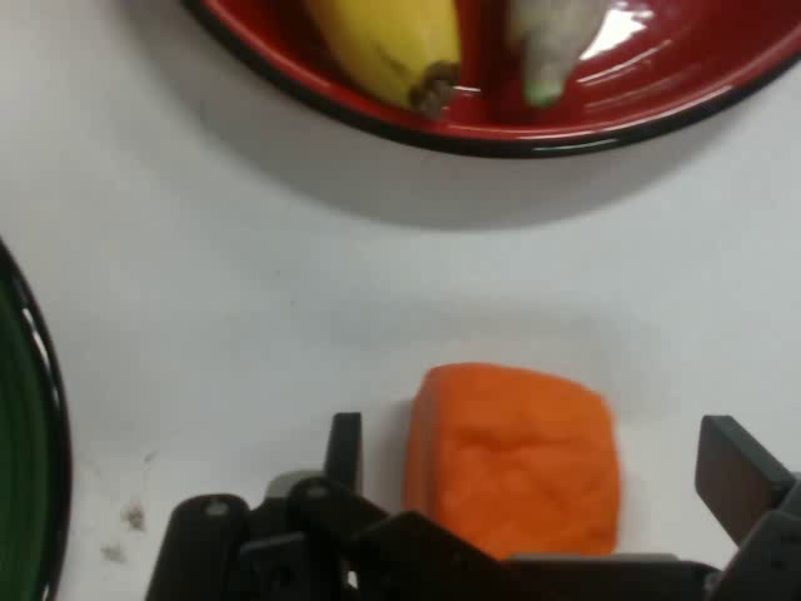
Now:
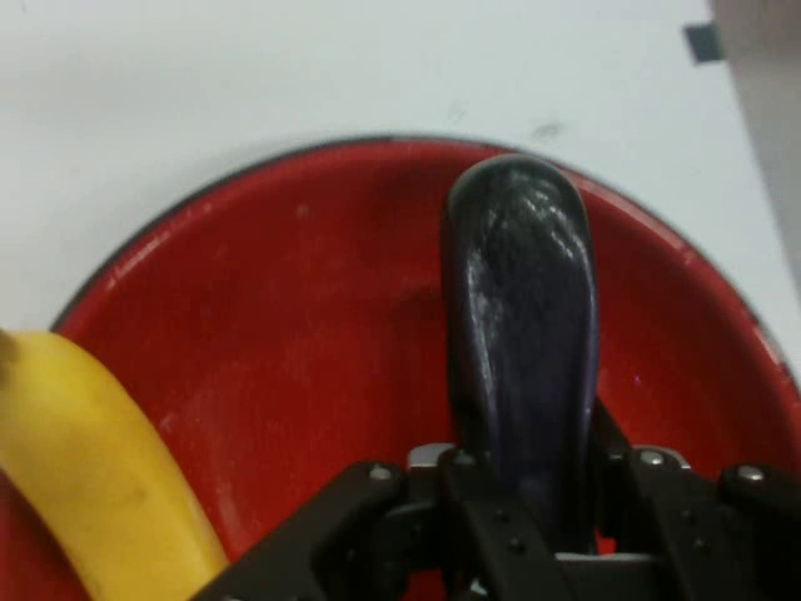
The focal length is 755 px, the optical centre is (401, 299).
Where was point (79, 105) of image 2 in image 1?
out of view
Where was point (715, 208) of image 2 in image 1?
out of view
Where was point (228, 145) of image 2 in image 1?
out of view
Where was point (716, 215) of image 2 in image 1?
out of view
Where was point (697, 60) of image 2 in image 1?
out of view
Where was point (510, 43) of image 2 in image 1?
out of view
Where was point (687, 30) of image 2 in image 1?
out of view
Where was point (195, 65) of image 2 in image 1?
out of view
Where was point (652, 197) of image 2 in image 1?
out of view
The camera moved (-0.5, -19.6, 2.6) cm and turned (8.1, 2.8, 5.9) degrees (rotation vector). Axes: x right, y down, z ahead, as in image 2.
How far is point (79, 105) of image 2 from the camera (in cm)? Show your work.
In image 1: out of view, so can't triangulate
Depth by eye ≈ 27.8 cm
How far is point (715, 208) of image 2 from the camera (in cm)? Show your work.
In image 1: out of view, so can't triangulate
Depth by eye ≈ 28.4 cm
